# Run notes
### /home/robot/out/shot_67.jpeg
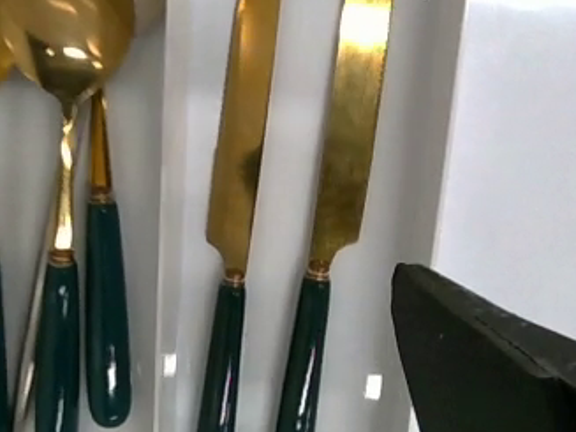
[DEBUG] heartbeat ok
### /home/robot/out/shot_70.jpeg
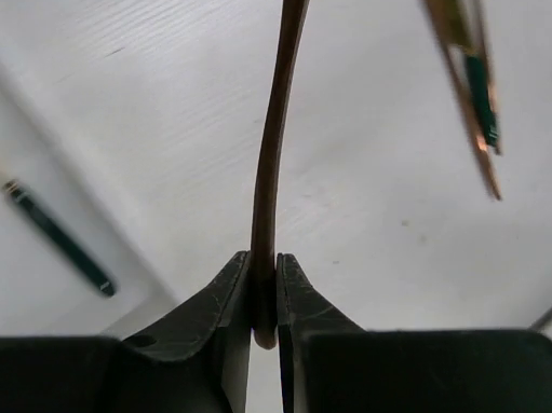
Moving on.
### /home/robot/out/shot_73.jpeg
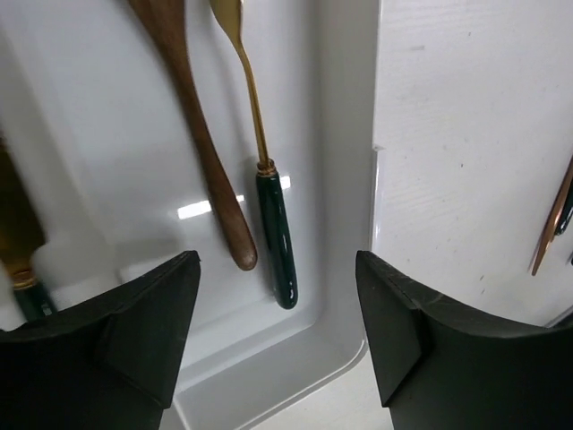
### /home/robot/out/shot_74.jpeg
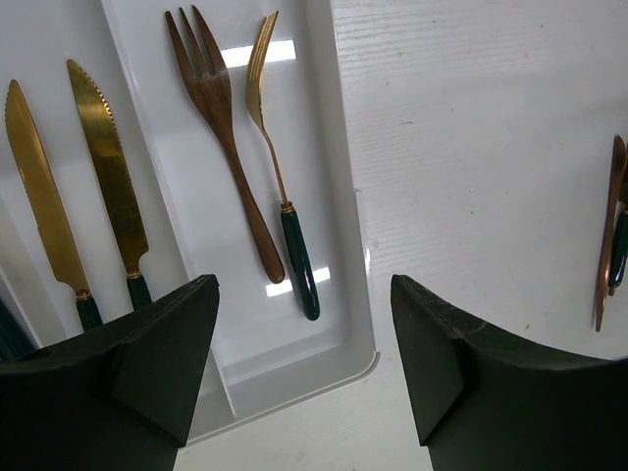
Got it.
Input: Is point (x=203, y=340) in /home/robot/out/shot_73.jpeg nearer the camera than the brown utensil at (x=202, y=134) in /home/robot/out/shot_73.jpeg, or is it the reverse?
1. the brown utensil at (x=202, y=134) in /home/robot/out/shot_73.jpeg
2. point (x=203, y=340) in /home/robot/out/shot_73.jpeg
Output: 1. the brown utensil at (x=202, y=134) in /home/robot/out/shot_73.jpeg
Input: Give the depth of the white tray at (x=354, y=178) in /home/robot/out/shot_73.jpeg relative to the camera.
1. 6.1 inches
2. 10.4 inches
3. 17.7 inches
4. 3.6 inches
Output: 1. 6.1 inches
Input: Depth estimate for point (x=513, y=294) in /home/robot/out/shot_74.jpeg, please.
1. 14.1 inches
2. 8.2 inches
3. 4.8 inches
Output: 1. 14.1 inches
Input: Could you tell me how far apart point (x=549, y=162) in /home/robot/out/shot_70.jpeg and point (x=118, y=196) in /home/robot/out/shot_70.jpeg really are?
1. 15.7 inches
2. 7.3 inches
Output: 1. 15.7 inches
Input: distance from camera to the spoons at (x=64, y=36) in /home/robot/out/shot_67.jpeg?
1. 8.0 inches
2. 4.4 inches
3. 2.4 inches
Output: 1. 8.0 inches
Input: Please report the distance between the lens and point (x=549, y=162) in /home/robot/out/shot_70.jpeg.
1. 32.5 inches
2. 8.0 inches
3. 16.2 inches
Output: 3. 16.2 inches
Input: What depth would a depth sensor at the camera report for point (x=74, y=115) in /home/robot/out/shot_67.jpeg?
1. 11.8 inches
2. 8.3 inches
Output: 2. 8.3 inches
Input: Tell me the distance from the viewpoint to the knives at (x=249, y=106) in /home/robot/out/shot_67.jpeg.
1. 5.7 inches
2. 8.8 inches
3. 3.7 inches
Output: 2. 8.8 inches
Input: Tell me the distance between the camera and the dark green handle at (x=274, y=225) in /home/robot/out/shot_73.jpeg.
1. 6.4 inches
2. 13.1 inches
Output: 1. 6.4 inches
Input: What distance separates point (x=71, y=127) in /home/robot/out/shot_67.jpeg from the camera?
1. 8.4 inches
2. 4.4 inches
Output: 1. 8.4 inches
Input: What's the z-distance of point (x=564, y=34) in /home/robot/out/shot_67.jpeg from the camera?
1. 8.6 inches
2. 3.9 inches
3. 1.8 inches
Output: 1. 8.6 inches
